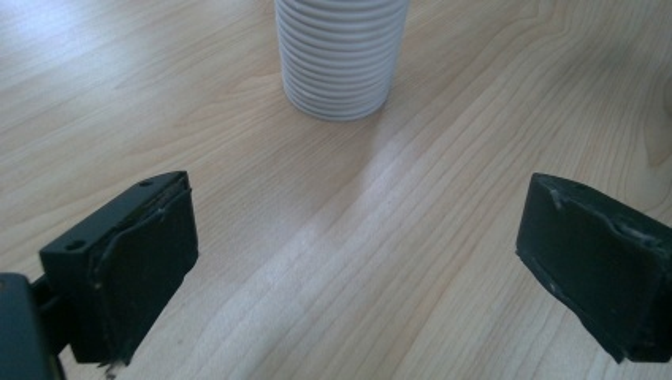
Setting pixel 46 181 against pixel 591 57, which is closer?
pixel 46 181

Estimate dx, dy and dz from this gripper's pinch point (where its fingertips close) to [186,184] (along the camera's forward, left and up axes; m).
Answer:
(-0.024, 0.049, 0.008)

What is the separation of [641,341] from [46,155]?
10.14 inches

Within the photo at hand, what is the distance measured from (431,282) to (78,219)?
0.180 metres

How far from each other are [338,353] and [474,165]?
13.2 centimetres

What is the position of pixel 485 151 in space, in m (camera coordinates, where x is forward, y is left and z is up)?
(0.211, -0.093, 0.024)

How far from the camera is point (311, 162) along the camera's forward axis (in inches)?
7.85

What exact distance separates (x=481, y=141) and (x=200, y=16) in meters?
0.230

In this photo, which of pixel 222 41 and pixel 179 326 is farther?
pixel 222 41

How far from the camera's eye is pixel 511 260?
17.3 cm

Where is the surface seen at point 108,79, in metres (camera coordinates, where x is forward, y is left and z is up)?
(0.226, 0.150, 0.073)

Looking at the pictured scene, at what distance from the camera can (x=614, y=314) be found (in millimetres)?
62

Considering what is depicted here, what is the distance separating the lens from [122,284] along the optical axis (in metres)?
0.065

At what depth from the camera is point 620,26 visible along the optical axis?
295mm

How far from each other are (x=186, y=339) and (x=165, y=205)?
0.309ft

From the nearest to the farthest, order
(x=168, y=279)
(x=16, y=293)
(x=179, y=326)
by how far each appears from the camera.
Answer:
(x=16, y=293)
(x=168, y=279)
(x=179, y=326)

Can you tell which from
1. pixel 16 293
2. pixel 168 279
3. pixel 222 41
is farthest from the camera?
pixel 222 41

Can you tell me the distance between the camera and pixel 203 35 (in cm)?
25.5

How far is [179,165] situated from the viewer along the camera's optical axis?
0.194m

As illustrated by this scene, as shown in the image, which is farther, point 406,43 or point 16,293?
point 406,43

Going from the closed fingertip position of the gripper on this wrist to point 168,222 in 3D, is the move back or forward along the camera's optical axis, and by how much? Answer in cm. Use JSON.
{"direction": "back", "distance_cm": 3.4}

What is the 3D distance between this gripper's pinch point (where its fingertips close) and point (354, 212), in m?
0.071

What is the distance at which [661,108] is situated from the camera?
0.794 ft

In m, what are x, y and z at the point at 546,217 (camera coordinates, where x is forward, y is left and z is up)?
(0.076, -0.047, -0.006)

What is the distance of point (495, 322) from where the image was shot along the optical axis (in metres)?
0.156

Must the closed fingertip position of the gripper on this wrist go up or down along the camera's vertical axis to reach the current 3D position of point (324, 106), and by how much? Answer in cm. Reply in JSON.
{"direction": "up", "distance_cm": 5.6}

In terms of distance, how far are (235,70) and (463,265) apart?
0.628ft
